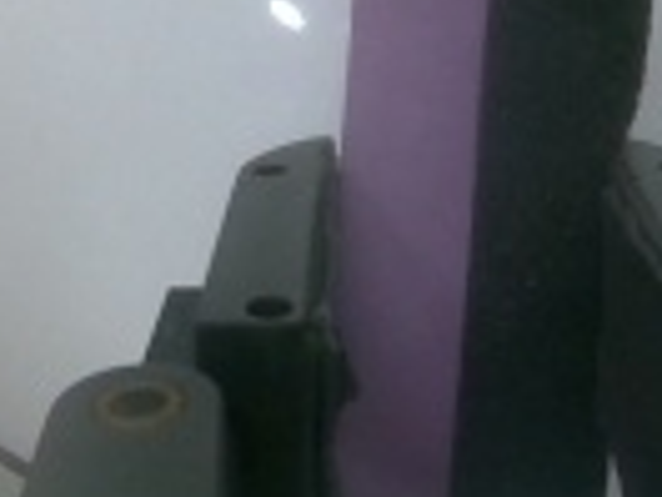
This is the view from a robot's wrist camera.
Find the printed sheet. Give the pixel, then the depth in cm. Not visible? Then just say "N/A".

N/A

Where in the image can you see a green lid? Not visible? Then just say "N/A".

N/A

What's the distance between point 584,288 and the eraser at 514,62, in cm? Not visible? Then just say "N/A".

roughly 2.1 cm

